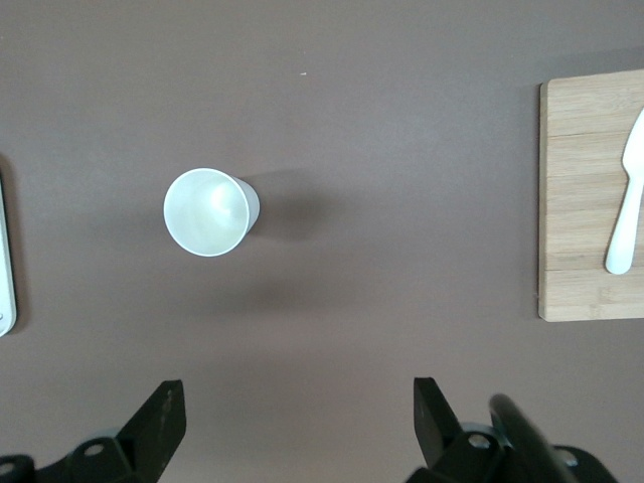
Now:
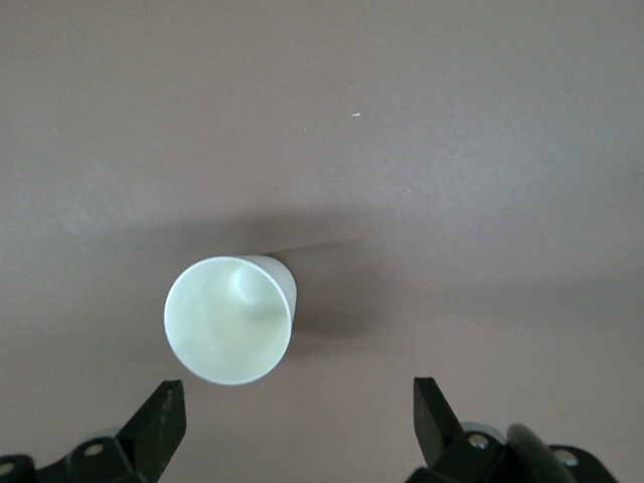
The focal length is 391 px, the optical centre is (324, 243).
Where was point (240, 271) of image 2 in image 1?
[218, 187]
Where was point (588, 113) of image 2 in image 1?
[470, 75]
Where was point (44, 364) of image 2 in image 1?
[72, 263]
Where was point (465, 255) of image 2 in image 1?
[382, 179]
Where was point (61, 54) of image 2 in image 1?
[80, 22]
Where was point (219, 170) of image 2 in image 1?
[203, 114]
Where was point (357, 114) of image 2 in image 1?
[304, 73]
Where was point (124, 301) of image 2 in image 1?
[132, 214]
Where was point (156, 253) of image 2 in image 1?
[156, 177]
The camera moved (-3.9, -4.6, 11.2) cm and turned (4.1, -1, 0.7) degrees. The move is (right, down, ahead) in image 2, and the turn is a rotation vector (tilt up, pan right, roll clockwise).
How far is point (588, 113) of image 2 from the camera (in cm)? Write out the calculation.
In image 1: (470, 75)
Lens distortion: small
Without the rotation = (470, 75) rotated by (-4.1, 1, -0.7) degrees = (472, 104)
Parallax in x = 472 − 588 = -116 px
Pixels from centre = 472 − 324 = 148 px
Depth = (focal length × move right − pixels from centre × move ahead) ÷ parallax = (391 × (-3.9) − 148 × 11.2) ÷ (-116) = (-1524.9 − 1657.6) ÷ (-116) = -3182.5 ÷ (-116) = 27.4 cm
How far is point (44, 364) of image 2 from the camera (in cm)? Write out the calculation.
In image 1: (72, 263)
Lens distortion: small
Without the rotation = (72, 263) rotated by (-4.1, 1, -0.7) degrees = (80, 294)
Parallax in y = 294 − 364 = -70 px
Pixels from centre = 294 − 243 = 51 px
Depth = (focal length × move down − pixels from centre × move ahead) ÷ parallax = (391 × (-4.6) − 51 × 11.2) ÷ (-70) = (-1798.6 − 571.2) ÷ (-70) = -2369.8 ÷ (-70) = 33.9 cm
